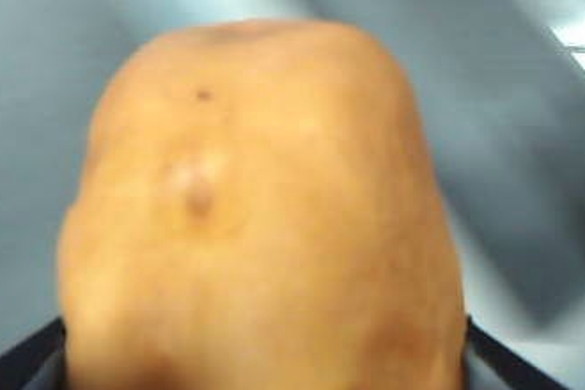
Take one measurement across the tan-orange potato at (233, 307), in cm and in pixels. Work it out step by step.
Actual size ≈ 5.6 cm
Edge pixels: (63, 311), (462, 302)
Apparent size = sqrt((462 - 63)^2 + (311 - 302)^2) = 399 px
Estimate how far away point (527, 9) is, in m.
0.361
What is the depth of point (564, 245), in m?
0.336
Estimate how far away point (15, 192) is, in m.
0.355
